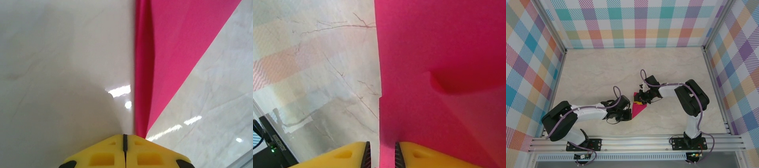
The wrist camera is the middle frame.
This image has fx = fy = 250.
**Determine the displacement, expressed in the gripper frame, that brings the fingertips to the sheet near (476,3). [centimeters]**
Right 1.9 cm, then up 6.1 cm, then back 1.7 cm.

